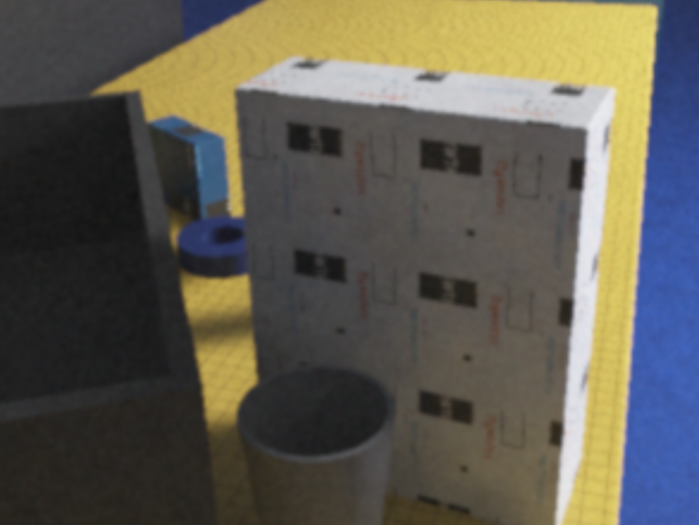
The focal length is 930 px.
Looking through the camera, the cup at (318,495) is about 38 centimeters away.
The distance separating the point at (218,201) and the cup at (318,495) is roughly 42 centimeters.
The point at (609,34) lies at roughly 129 centimeters from the camera.
Between the point at (394,261) and the point at (192,311), the nearer to the camera turns out to be the point at (394,261).
Weighing the point at (218,201) against the point at (378,251) for camera distance, the nearer is the point at (378,251).
